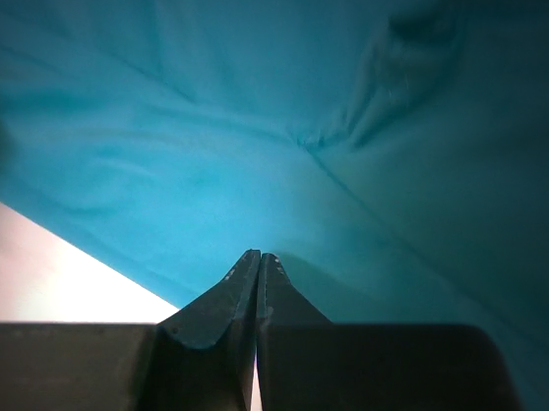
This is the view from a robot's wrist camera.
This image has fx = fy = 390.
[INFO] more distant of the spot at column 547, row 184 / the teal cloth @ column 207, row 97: The teal cloth @ column 207, row 97.
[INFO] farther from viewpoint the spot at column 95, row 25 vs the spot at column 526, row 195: The spot at column 95, row 25.
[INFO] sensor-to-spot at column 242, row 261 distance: 14 centimetres.
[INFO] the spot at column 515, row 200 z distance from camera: 13 centimetres.
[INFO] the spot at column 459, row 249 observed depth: 14 centimetres.
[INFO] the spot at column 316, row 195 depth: 16 centimetres.
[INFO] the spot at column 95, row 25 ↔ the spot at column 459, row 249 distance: 19 centimetres.
